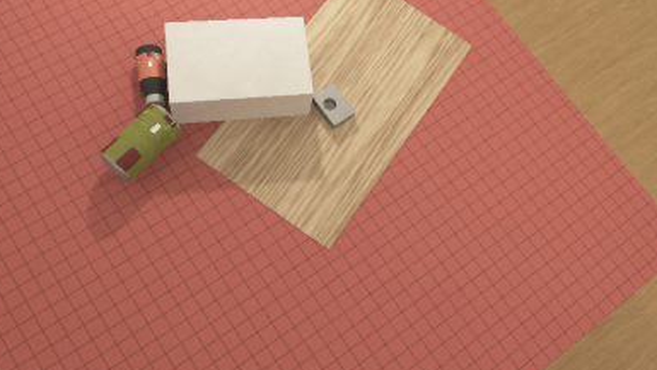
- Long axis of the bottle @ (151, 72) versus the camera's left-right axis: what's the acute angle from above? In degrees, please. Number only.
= 79
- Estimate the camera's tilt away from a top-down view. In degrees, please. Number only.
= 19
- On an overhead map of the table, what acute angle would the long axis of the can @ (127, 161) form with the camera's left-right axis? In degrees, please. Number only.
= 50
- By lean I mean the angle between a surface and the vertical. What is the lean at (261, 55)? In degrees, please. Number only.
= 90
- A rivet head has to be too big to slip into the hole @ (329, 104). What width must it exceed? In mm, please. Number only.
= 24
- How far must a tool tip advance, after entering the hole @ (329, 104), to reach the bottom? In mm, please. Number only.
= 16
